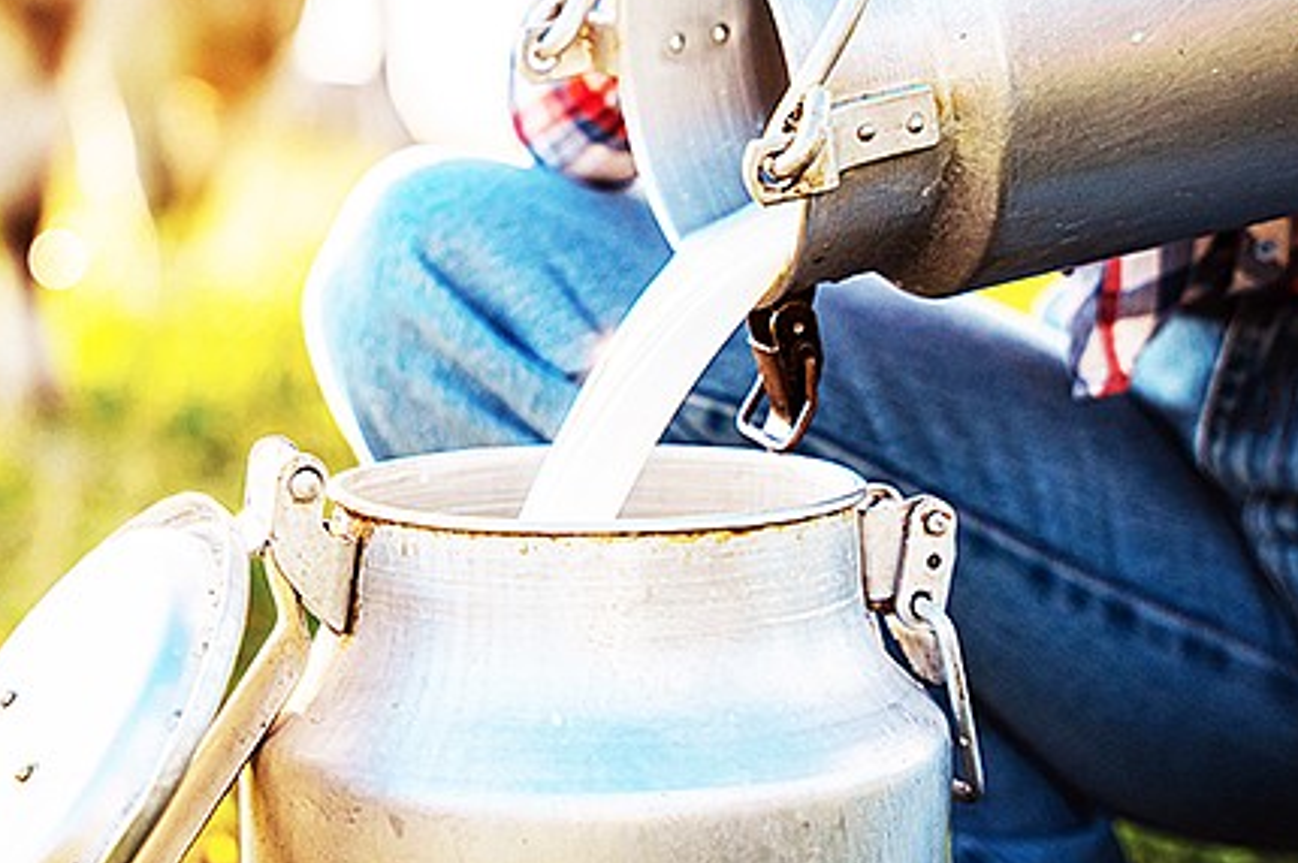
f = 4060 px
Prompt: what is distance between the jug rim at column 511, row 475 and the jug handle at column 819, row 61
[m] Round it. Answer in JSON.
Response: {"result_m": 0.2}

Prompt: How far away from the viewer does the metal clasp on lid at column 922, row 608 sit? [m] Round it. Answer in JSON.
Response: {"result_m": 1.3}

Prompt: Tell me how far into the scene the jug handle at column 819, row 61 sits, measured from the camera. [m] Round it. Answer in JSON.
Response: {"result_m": 1.2}

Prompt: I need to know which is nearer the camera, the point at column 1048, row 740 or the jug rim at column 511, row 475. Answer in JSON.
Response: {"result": "jug rim at column 511, row 475"}

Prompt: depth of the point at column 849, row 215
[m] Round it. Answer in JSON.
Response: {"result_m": 1.3}

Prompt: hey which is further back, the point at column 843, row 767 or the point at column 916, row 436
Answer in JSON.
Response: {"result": "point at column 916, row 436"}

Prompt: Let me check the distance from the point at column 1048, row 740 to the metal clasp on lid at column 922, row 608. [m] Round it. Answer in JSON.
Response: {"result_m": 0.3}

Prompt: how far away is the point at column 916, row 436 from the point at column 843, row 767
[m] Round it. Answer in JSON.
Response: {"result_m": 0.3}

